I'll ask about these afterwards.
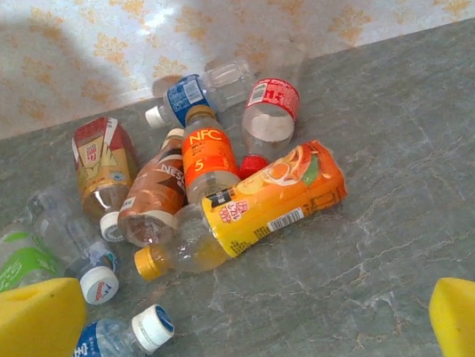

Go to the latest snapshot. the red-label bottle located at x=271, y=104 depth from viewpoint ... 15.1 inches
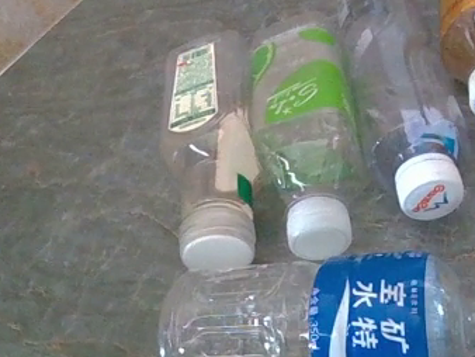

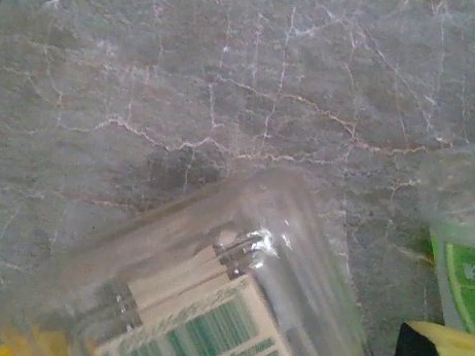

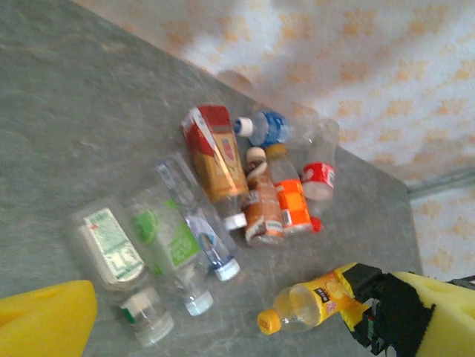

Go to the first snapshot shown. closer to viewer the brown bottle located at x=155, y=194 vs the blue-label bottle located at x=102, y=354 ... The blue-label bottle
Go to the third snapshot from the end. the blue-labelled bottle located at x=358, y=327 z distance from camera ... 7.8 inches
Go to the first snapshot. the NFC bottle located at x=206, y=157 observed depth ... 14.2 inches
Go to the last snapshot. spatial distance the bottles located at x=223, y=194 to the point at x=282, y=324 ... 7.9 inches
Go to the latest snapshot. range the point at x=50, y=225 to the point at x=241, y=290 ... 10.4 inches
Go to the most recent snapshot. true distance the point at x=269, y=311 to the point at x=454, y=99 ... 20.5 inches
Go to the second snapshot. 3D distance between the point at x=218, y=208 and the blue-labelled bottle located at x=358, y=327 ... 4.7 inches
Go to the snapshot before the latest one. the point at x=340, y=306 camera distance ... 4.9 inches
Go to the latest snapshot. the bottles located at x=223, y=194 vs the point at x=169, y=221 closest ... The point at x=169, y=221
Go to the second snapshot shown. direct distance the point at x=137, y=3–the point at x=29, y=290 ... 12.9 inches
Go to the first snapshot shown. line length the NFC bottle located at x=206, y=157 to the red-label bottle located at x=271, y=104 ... 3.7 inches
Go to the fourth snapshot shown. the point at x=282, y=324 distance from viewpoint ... 16.0 inches
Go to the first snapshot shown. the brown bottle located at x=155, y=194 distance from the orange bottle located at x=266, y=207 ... 4.6 inches
